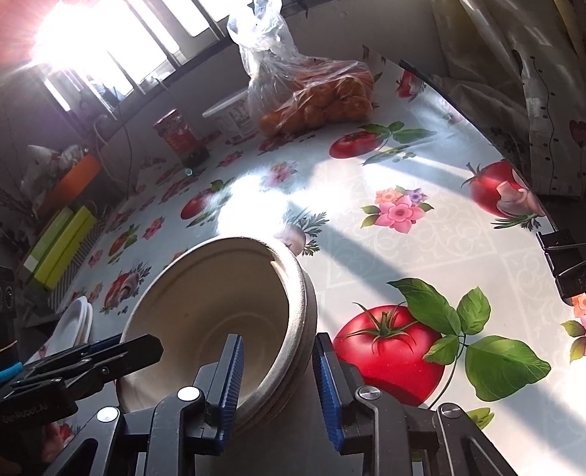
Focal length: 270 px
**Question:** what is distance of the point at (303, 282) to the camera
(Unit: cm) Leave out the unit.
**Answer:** 12.5

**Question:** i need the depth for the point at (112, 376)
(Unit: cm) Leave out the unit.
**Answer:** 11.5

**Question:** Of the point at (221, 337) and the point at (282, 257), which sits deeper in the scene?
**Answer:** point at (221, 337)

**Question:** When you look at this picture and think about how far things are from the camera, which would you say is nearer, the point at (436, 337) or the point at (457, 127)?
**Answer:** point at (436, 337)

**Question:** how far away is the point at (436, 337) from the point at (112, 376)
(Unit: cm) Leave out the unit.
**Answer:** 18.5

